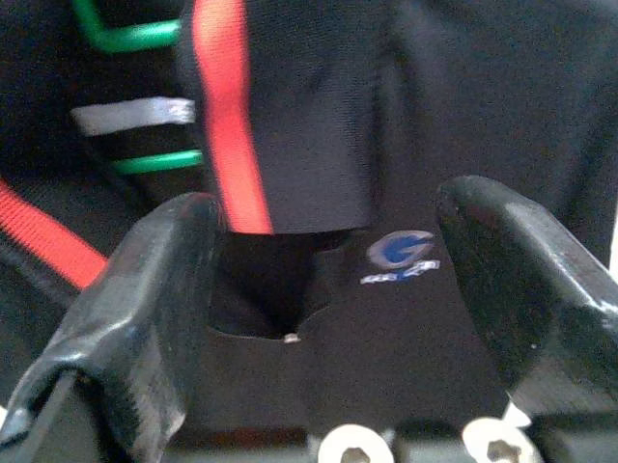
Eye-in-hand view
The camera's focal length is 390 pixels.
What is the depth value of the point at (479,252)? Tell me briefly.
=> Maybe 8 centimetres.
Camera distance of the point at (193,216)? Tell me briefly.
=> 8 centimetres from the camera.
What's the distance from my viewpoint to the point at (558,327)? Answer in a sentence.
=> It's 6 centimetres away.
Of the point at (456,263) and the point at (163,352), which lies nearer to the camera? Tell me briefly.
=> the point at (163,352)
